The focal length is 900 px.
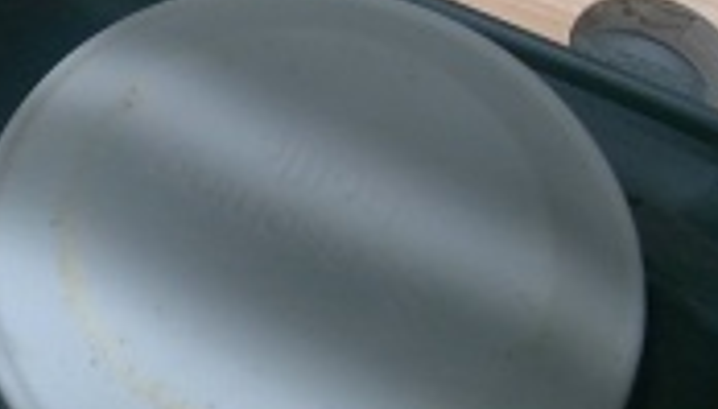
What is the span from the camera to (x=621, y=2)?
0.382 m

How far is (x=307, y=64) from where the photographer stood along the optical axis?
102 millimetres

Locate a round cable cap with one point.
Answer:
(654, 47)

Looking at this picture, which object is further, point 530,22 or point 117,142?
point 530,22

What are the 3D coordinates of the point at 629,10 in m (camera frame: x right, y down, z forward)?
(0.105, -0.078, 0.380)

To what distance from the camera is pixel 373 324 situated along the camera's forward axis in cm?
8.6

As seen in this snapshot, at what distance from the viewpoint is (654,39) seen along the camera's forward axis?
37.3 cm

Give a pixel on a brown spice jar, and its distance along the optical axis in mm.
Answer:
(307, 299), 86 mm

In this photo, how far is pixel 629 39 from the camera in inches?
14.61

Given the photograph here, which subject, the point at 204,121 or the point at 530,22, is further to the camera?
the point at 530,22

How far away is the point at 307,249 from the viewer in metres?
0.089

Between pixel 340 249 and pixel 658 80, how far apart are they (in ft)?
0.966

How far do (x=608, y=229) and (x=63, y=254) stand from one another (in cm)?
5.4

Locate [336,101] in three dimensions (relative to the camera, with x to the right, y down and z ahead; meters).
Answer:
(-0.003, -0.011, 0.098)

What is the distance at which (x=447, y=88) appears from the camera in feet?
0.335

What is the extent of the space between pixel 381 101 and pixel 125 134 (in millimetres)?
28

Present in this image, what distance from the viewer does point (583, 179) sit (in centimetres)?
9.7
